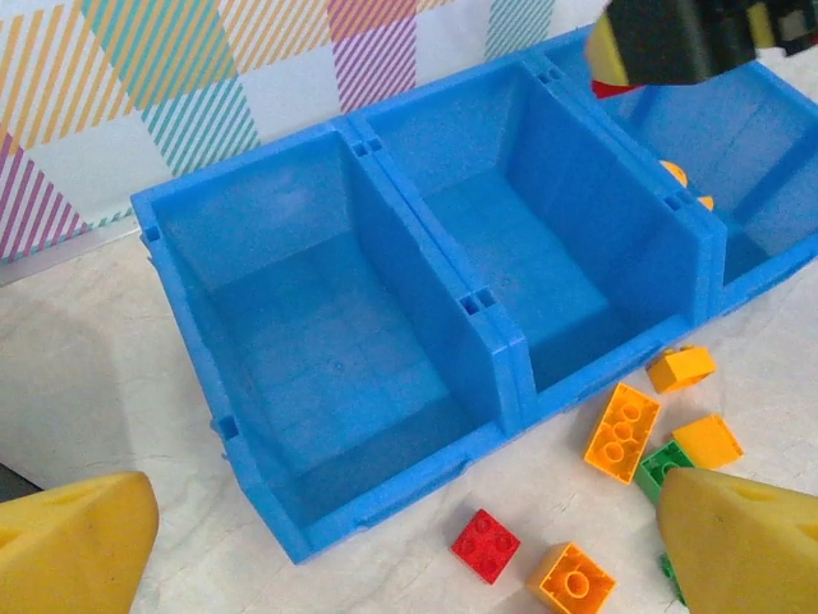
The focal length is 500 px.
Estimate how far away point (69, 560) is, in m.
0.07
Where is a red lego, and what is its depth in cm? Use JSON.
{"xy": [487, 546], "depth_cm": 30.6}
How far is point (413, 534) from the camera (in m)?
0.33
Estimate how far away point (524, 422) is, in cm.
30.2
